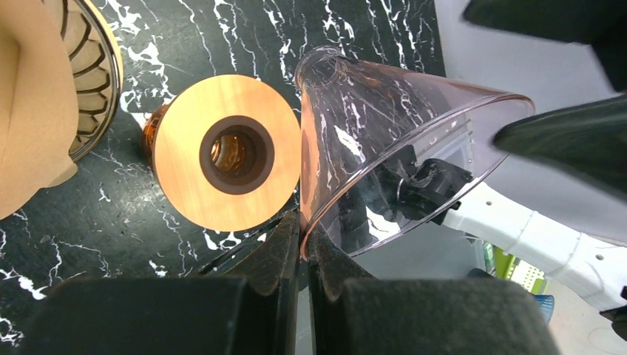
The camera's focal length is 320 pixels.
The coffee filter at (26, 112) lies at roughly 161 millimeters from the camera.
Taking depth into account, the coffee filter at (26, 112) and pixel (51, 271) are 214 millimeters apart.
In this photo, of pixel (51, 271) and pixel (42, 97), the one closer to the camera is pixel (42, 97).
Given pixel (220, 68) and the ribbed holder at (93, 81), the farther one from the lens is pixel (220, 68).
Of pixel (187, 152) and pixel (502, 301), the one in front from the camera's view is pixel (502, 301).
